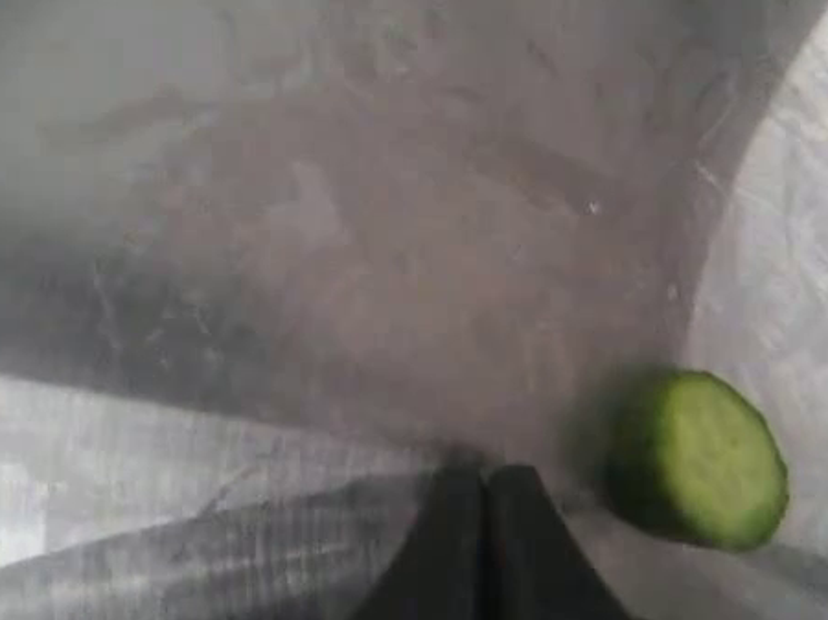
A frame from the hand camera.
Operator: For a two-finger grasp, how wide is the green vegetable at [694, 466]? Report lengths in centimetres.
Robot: 2.3 centimetres
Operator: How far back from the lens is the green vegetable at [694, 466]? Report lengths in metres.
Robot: 0.113 metres
